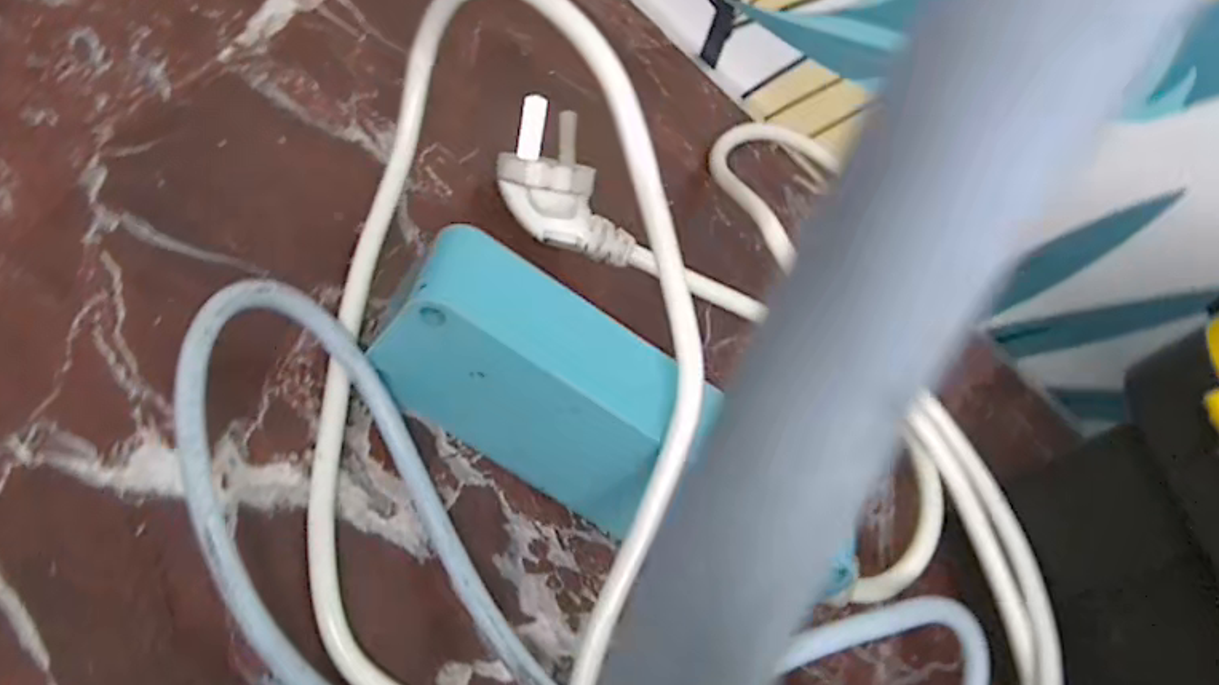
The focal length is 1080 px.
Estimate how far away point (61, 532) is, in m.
0.268
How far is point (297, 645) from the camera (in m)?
0.284
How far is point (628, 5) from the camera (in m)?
0.499
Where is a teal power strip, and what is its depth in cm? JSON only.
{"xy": [505, 360], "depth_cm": 30.6}
